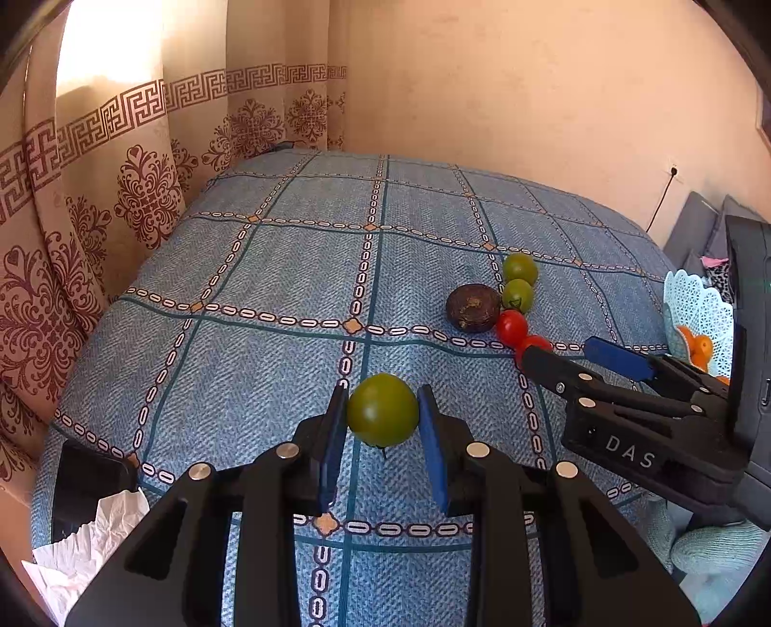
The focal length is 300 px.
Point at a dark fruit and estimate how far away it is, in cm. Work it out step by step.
Pixel: (472, 306)
Edge pixels: (445, 308), (499, 308)
Apparent span = 499 - 445 = 54 px
True span ≈ 4.0 cm
Distance = focal length * true span / apparent span = 300 * 4.0 / 54 = 22.2 cm
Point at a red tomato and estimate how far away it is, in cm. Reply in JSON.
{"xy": [512, 325], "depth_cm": 20.2}
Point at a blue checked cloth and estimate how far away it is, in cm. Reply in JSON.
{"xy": [312, 270], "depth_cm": 24.8}
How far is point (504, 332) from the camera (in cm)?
20.5
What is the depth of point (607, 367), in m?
0.17
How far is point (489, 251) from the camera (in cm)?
29.7
